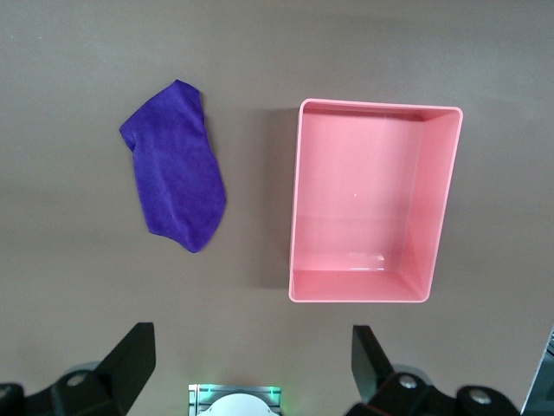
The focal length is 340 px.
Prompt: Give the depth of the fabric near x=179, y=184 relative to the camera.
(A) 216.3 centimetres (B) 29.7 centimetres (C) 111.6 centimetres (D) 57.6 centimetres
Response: (D)

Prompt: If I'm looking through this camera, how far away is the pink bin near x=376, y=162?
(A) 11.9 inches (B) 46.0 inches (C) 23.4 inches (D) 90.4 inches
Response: (C)

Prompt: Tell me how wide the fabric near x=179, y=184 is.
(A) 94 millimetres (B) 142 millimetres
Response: (B)

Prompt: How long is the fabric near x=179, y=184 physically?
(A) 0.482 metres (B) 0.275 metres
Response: (B)

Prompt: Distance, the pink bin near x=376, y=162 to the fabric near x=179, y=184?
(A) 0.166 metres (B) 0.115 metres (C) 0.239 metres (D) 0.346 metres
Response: (D)

